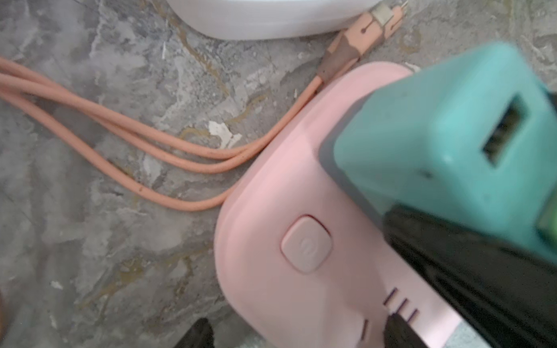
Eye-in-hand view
Query: Looking at this photo, what's the depth of the spot at pixel (161, 167), in centimeters?
Result: ~10.9cm
Query: Under 5cm from the camera, the square button at pixel (305, 243)? Return a boolean.
Result: false
Query: Could you estimate how far the spot at pixel (216, 53) is from the camera, in centimeters?
Result: ~11.3cm
Query: Distance from the square button at pixel (305, 243) to the spot at pixel (145, 262), in centimeters?
Result: ~6.4cm
Query: From this vantage point, how far off is the spot at pixel (5, 192), in centimeters?
Result: ~9.9cm
